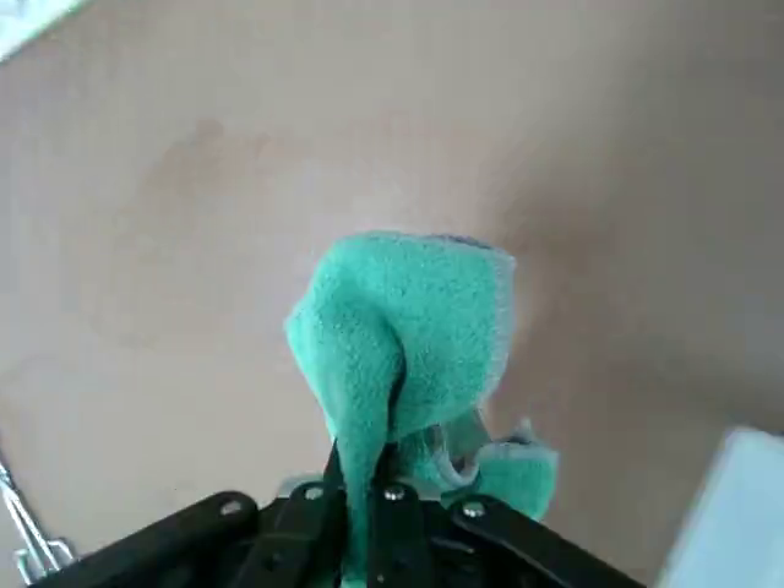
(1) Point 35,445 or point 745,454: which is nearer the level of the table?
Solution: point 35,445
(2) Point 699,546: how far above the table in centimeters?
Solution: about 2.5 cm
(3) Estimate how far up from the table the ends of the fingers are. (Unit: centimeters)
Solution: about 19.4 cm
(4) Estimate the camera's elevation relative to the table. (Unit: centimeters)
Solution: about 33.2 cm
